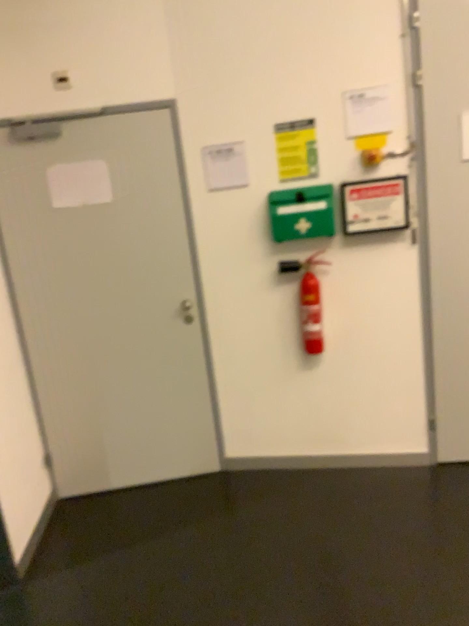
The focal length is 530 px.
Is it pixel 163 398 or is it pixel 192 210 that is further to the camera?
pixel 163 398

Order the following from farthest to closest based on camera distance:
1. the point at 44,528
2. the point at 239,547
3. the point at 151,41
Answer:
the point at 44,528 > the point at 151,41 > the point at 239,547

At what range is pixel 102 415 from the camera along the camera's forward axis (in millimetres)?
2924

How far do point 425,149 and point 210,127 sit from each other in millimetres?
1045

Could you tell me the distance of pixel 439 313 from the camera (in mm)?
2682

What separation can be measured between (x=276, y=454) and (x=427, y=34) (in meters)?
2.26

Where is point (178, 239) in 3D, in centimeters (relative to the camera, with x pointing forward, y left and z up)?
(278, 29, 35)

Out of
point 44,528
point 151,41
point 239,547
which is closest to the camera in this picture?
point 239,547

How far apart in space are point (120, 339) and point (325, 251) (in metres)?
1.18

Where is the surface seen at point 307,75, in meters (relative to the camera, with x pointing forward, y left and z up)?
(2.53, -0.35, 1.09)

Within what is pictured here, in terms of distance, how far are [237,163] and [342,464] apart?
1.73 m

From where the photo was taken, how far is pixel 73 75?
2564 mm

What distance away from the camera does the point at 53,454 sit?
293 centimetres

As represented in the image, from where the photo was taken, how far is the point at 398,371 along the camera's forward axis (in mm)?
2801

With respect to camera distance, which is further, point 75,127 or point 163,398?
point 163,398

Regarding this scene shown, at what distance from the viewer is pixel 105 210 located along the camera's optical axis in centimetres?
270

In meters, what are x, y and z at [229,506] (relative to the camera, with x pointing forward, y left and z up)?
(2.73, 0.02, -1.03)

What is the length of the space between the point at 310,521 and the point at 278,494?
0.29 meters

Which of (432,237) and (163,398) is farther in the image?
(163,398)

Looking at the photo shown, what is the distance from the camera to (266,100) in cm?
258

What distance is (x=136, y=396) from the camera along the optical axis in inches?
115

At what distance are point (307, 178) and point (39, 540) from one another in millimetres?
2241

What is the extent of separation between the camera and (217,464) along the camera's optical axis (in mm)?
3066
